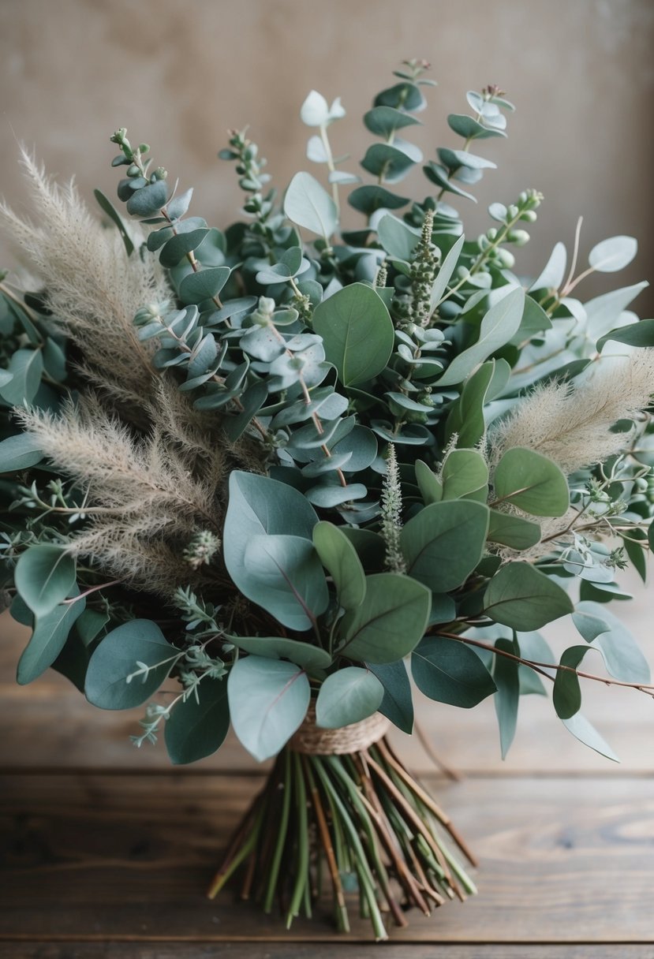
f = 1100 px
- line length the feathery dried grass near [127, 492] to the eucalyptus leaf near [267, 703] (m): 0.145
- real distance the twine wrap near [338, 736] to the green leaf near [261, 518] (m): 0.218
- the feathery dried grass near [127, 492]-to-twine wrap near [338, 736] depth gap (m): 0.145
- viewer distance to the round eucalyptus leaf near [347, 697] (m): 0.600
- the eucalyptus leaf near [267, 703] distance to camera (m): 0.586
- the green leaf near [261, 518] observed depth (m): 0.630
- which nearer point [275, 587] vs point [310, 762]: point [275, 587]
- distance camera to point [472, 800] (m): 0.939
